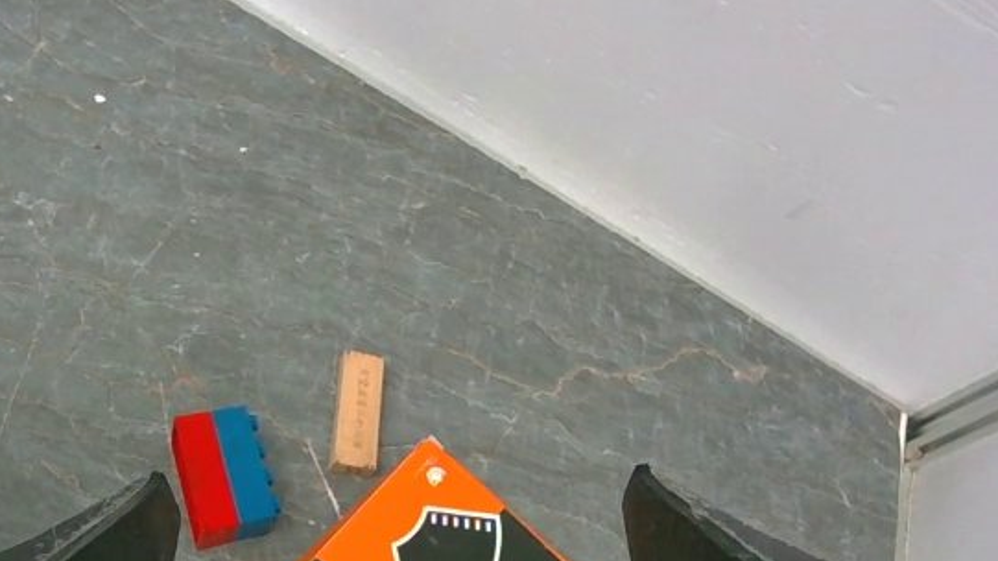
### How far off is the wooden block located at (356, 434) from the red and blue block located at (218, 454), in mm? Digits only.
84

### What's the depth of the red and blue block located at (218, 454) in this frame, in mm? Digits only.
409

